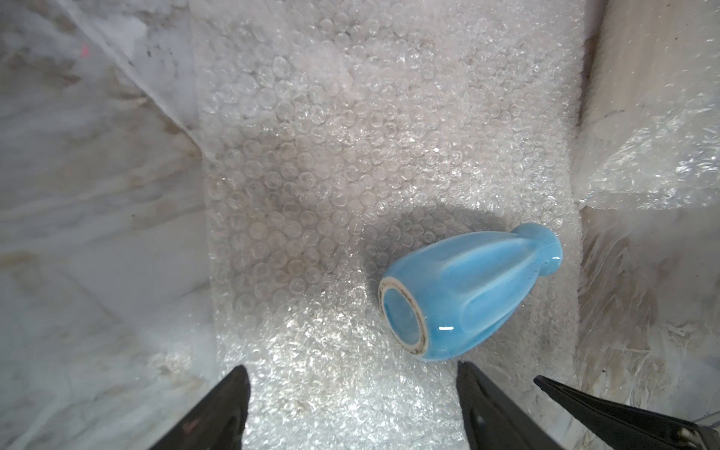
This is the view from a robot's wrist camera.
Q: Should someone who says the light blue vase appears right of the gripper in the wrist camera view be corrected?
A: no
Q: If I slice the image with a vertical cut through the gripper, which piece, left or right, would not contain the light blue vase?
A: left
